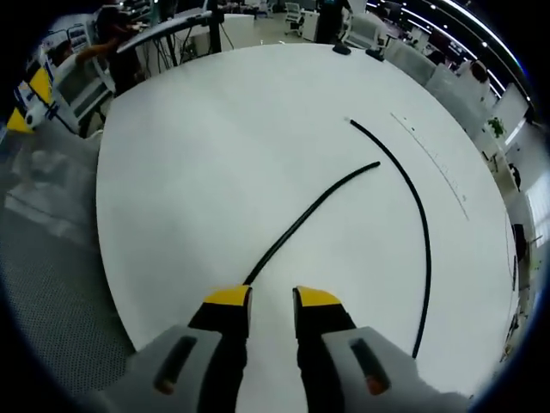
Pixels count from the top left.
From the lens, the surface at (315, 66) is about 35 centimeters away.
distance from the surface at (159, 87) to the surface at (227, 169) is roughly 33 centimeters
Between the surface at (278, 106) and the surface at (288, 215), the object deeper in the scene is the surface at (278, 106).
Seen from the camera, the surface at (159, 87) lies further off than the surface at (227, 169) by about 8 centimeters.
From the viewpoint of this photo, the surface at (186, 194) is 19 centimeters away.
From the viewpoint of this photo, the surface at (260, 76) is 30 centimeters away.
